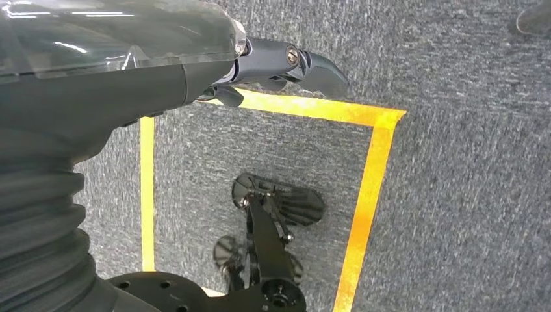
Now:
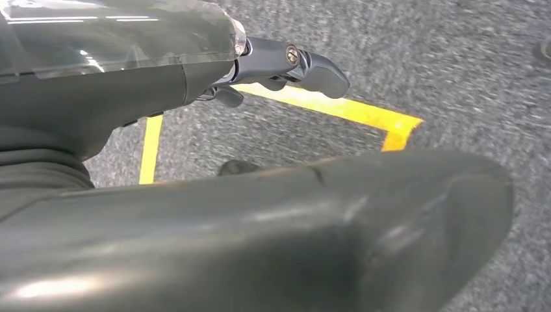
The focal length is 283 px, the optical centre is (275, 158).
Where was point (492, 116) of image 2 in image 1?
[476, 99]
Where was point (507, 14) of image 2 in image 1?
out of view
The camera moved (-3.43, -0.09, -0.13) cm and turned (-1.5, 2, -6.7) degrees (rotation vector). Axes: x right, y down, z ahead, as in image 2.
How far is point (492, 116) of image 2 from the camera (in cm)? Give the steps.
Match in image 1: (476, 99)
Lens distortion: small
Corrected for the turn = (476, 99) rotated by (1.5, -2, 6.7) degrees = (468, 116)
Disparity in x = 468 - 492 = -24 px
Pixels from centre = 468 - 275 = 193 px
Depth = (focal length * move right - pixels from centre * move ahead) / disparity = (283 * (-3.43) - 193 * (-0.13)) / (-24) = (-970.69 - (-25.09)) / (-24) = -945.6 / (-24) = 39.4 cm
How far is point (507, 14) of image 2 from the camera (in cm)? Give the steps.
Match in image 1: out of view, so can't triangulate
Depth ~ 36.9 cm
